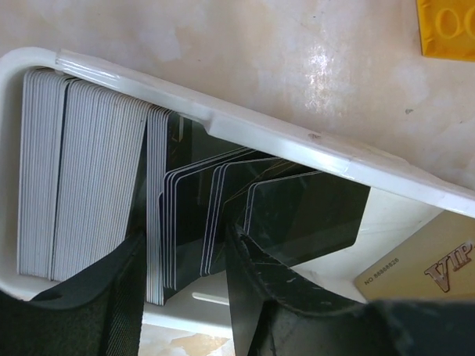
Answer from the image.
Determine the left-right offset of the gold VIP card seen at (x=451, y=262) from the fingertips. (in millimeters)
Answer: 146 mm right.
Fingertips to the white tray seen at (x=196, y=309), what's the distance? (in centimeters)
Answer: Around 3.7 cm.
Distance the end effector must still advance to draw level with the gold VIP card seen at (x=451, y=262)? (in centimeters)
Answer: Around 0.7 cm.
